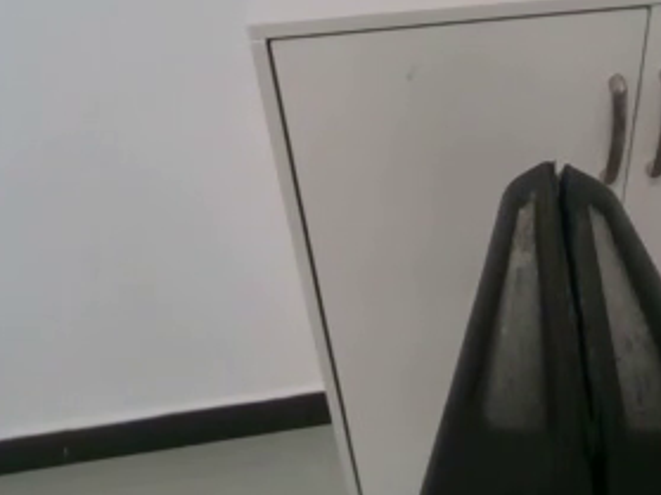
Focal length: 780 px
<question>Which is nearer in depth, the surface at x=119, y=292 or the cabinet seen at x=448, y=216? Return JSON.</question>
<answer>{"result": "cabinet seen at x=448, y=216"}</answer>
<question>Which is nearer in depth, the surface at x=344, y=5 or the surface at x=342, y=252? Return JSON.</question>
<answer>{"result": "surface at x=344, y=5"}</answer>
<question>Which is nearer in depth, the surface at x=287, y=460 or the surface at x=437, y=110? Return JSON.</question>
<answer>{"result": "surface at x=437, y=110"}</answer>
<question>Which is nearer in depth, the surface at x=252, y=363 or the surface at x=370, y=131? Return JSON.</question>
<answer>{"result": "surface at x=370, y=131"}</answer>
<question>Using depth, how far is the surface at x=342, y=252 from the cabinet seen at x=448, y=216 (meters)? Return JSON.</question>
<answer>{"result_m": 0.08}</answer>
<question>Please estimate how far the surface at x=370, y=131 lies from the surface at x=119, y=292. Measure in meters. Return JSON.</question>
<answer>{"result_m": 0.56}</answer>
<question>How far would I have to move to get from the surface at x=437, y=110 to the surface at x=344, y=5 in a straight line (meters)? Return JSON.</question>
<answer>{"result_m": 0.09}</answer>
